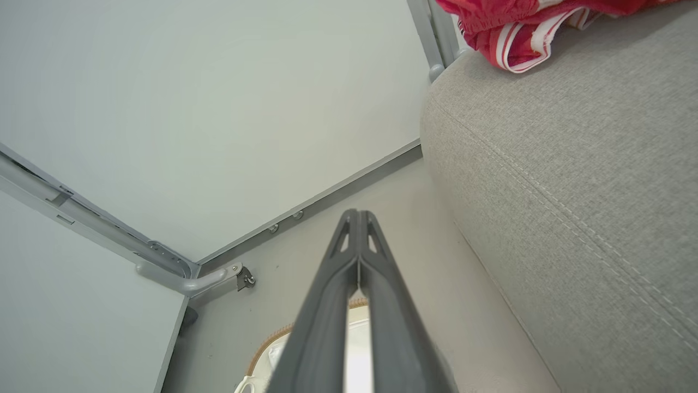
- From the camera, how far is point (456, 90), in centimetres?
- 33 cm
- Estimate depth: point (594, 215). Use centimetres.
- 17 cm
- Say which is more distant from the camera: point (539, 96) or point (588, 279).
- point (539, 96)
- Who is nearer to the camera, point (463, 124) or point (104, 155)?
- point (463, 124)
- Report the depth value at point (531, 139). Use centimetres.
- 22 cm
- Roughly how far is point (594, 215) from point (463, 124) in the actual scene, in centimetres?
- 16 cm
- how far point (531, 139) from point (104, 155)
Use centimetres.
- 88 cm
